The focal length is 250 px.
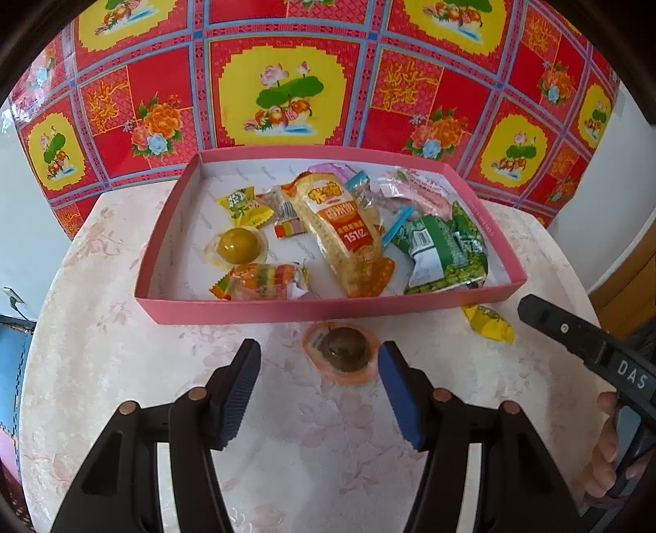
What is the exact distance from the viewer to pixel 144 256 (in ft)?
0.42

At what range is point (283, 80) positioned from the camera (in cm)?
16.9

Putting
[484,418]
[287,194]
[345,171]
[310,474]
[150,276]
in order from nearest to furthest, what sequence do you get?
1. [484,418]
2. [310,474]
3. [150,276]
4. [287,194]
5. [345,171]

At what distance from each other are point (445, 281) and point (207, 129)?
248 mm

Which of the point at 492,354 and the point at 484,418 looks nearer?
the point at 484,418

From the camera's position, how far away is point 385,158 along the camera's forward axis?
24.1 centimetres

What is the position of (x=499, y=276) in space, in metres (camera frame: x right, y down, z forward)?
(0.165, -0.002, 0.184)

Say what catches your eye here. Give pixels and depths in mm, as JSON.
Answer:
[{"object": "brown jelly cup", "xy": [343, 351], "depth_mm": 133}, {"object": "yellow jelly cup", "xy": [238, 246], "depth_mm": 160}, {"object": "orange rice-cracker pack", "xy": [345, 234], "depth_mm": 156}, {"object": "pink box", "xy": [328, 310], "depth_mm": 137}]

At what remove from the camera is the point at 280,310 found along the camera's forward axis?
13.2cm

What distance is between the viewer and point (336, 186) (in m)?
0.17

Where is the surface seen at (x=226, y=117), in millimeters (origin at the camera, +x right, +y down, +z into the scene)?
(-86, -152, 190)

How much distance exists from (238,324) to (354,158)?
0.658ft

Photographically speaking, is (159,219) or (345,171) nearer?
(159,219)

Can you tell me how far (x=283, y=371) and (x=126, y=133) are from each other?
0.27 m

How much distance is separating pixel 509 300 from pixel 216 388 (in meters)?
0.24

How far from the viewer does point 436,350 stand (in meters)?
0.15

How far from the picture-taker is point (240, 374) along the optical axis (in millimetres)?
88

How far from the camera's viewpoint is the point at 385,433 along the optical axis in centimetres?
11.5
